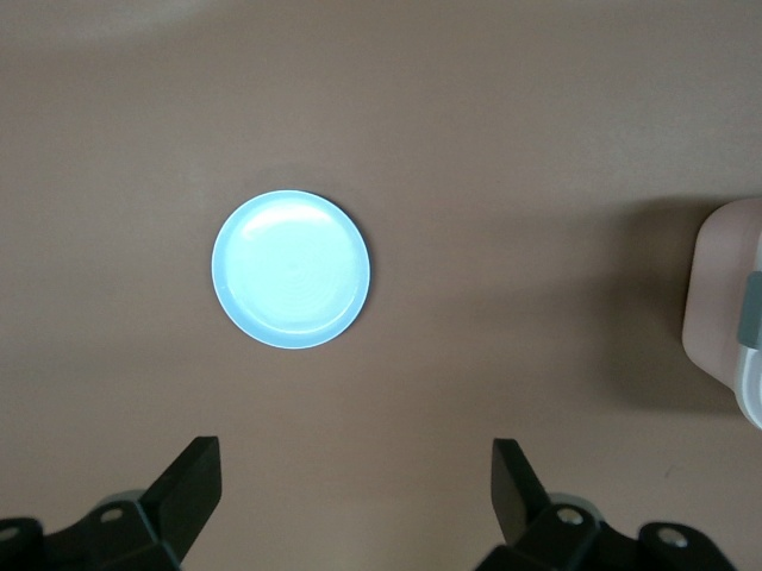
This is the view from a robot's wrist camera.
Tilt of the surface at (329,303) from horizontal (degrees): 4
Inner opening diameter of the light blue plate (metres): 0.172
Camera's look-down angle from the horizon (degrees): 80
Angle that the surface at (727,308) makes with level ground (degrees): 81
